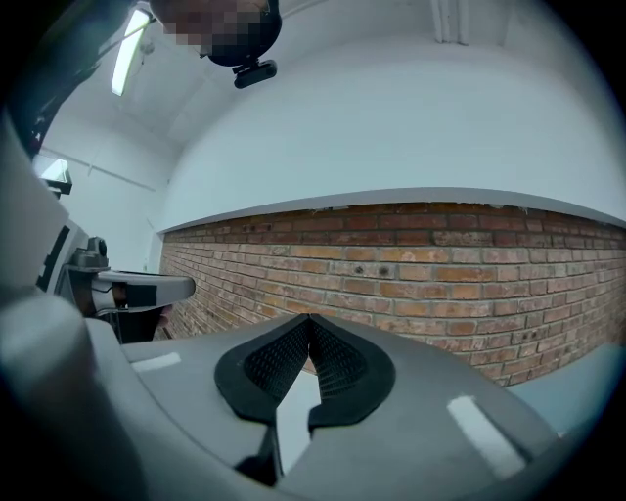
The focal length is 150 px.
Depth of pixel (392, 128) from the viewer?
Somewhere near 36.9 cm.

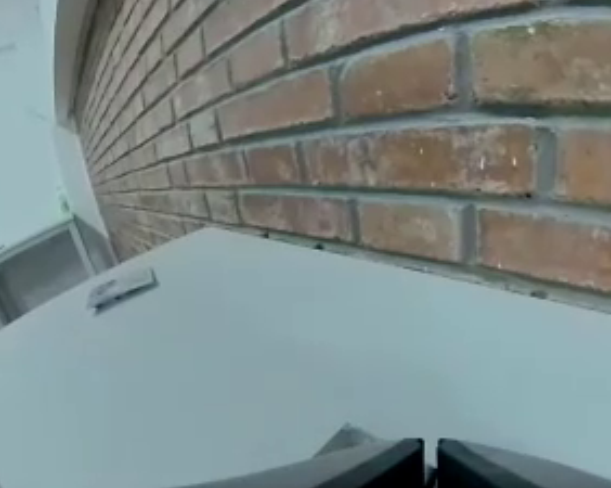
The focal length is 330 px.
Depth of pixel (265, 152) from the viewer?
Somewhere near 38.8 cm.

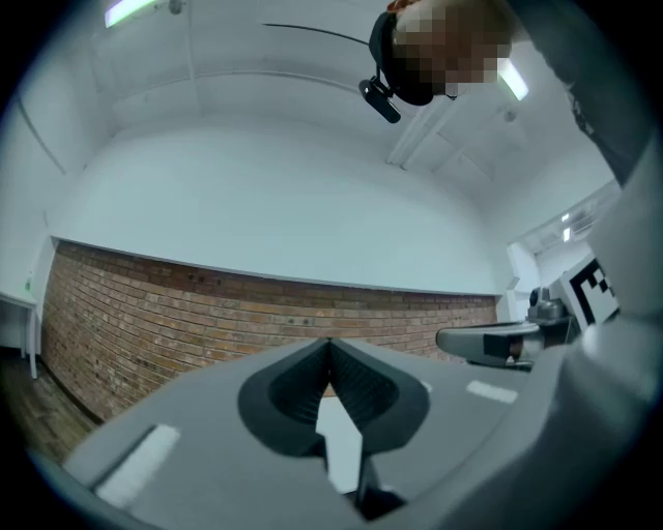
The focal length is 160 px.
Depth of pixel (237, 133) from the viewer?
Somewhere near 102.9 cm.

